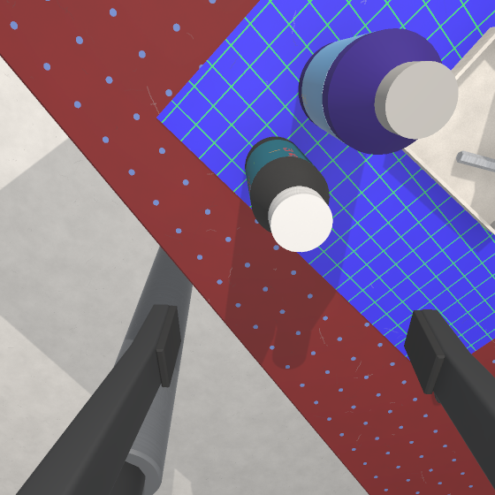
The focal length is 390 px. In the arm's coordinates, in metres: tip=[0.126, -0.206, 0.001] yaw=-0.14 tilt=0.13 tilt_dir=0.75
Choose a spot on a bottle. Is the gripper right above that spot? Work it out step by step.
Bottle: pixel (288, 194)
Where the gripper would land: (263, 212)
Gap right in the image ~ 0.010 m
Gap up in the image ~ 0.016 m
Image right, in the arm's axes = (cos(yaw), sin(yaw)) = (cos(-0.14), sin(-0.14)) = (0.990, -0.140)
Image up, in the arm's axes = (-sin(yaw), cos(yaw)) = (0.140, 0.990)
Move = gap right * image right + gap up * image up = 0.010 * (0.990, -0.140) + 0.016 * (0.140, 0.990) = (0.012, 0.014) m
New position = tip + move = (0.126, -0.206) + (0.012, 0.014) = (0.138, -0.192) m
Distance to move = sqrt(0.012**2 + 0.014**2) = 0.018 m
Lined up (within 0.02 m)? 0.018 < 0.02, so yes
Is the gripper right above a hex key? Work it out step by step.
Hex key: pixel (475, 161)
Where the gripper would land: (263, 212)
Gap right in the image ~ 0.166 m
Gap up in the image ~ 0.006 m
Image right, in the arm's axes = (cos(yaw), sin(yaw)) = (cos(-0.14), sin(-0.14)) = (0.990, -0.140)
Image up, in the arm's axes = (-sin(yaw), cos(yaw)) = (0.140, 0.990)
Move = gap right * image right + gap up * image up = 0.166 * (0.990, -0.140) + 0.006 * (0.140, 0.990) = (0.165, -0.017) m
New position = tip + move = (0.126, -0.206) + (0.165, -0.017) = (0.291, -0.223) m
Distance to move = sqrt(0.165**2 + (-0.017)**2) = 0.166 m
Lined up (within 0.02 m)? 0.166 >= 0.02, so no
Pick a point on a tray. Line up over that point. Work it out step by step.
Tray: pixel (467, 136)
Where the gripper would land: (263, 212)
Gap right in the image ~ 0.160 m
Gap up in the image ~ 0.023 m
Image right, in the arm's axes = (cos(yaw), sin(yaw)) = (cos(-0.14), sin(-0.14)) = (0.990, -0.140)
Image up, in the arm's axes = (-sin(yaw), cos(yaw)) = (0.140, 0.990)
Move = gap right * image right + gap up * image up = 0.160 * (0.990, -0.140) + 0.023 * (0.140, 0.990) = (0.162, 0.000) m
New position = tip + move = (0.126, -0.206) + (0.162, 0.000) = (0.288, -0.206) m
Distance to move = sqrt(0.162**2 + 0.000**2) = 0.162 m
Lined up before the move (within 0.02 m)? 0.162 >= 0.02, so no
